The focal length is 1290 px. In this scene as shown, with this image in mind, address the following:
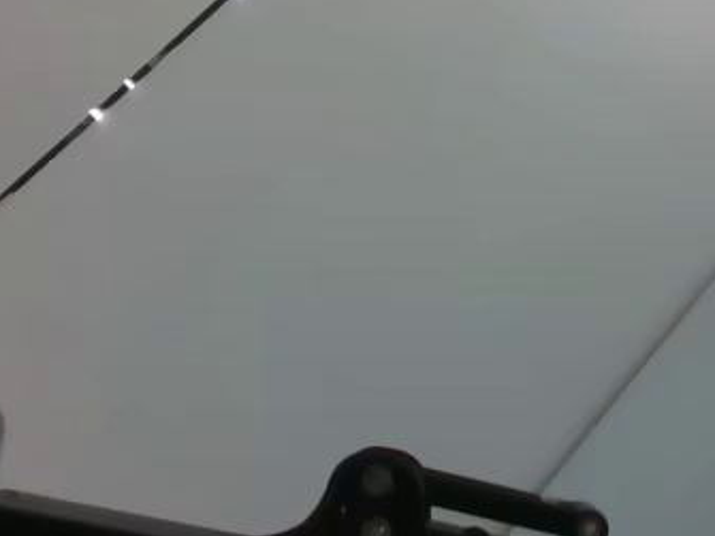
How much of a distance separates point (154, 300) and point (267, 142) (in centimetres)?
11.1

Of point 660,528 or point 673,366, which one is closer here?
point 660,528

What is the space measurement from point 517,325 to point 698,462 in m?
0.145

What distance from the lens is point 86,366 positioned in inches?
28.52

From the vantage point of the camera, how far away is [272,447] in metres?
0.765

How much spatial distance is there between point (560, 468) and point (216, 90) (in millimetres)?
326

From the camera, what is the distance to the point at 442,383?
0.802 meters

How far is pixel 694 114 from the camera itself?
0.856 meters

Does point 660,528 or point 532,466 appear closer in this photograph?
point 660,528

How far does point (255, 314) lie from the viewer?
756 mm

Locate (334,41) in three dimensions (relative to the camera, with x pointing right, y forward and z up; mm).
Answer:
(-14, 764, 133)

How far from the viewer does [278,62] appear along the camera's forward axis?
0.752 meters

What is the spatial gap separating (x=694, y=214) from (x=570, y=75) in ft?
0.435

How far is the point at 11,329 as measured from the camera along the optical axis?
71.0 cm

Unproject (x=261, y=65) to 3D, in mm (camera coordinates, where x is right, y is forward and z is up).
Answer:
(-55, 748, 116)

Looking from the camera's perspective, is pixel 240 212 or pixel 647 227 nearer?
pixel 240 212

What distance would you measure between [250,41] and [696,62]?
1.010ft

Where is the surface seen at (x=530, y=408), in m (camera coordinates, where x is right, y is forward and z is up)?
(0.111, 0.825, -0.091)

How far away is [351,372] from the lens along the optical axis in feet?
2.558

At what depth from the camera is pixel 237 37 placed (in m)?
0.743

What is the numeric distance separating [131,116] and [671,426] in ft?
1.214
